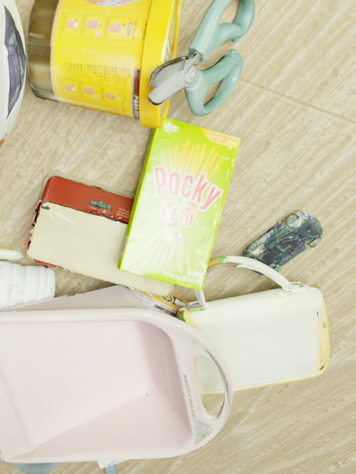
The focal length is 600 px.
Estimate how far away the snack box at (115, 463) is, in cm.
81.2
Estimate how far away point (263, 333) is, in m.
0.651
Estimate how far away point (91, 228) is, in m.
0.611
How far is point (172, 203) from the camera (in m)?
0.585
